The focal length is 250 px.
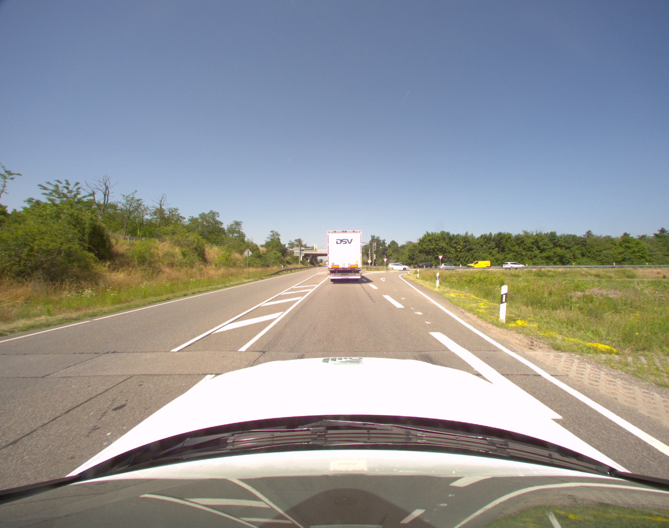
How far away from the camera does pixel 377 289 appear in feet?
48.3

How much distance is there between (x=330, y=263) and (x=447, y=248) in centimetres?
5818

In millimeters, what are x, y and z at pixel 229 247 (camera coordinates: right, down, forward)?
(-17212, -2367, 39418)

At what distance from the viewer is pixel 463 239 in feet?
231

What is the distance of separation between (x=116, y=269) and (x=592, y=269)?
78.5 meters

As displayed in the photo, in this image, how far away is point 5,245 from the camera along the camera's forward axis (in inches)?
434

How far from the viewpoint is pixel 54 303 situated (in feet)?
34.6

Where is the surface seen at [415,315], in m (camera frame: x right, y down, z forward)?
(2.21, 1.53, 7.23)

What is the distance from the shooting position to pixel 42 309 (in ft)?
30.5

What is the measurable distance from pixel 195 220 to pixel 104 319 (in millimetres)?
78605

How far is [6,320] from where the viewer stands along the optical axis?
24.7 ft

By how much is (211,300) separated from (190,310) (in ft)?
8.49

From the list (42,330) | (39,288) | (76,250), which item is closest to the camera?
(42,330)

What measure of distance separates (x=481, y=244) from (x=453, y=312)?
2849 inches

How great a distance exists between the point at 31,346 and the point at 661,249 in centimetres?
12128

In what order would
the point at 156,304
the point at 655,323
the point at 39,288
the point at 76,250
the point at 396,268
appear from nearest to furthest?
the point at 655,323 → the point at 156,304 → the point at 39,288 → the point at 76,250 → the point at 396,268

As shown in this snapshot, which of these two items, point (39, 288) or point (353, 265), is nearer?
point (39, 288)

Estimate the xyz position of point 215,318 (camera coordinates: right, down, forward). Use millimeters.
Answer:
(-3585, 1592, 7256)

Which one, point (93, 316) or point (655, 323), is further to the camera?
point (93, 316)

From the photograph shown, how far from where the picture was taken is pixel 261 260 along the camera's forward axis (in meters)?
45.0

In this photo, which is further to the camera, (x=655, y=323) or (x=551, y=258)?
(x=551, y=258)

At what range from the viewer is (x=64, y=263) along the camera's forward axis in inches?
499

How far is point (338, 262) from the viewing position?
1895 cm
